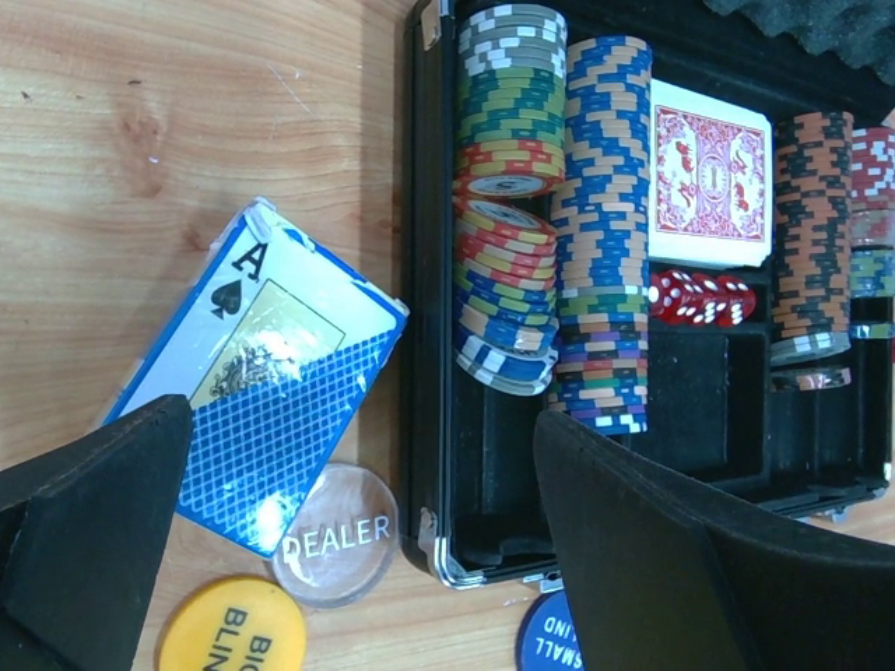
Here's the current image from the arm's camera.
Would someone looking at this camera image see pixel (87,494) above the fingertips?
No.
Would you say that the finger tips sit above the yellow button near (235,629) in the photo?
Yes.
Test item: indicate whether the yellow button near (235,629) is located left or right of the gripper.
Going by the photo, left.
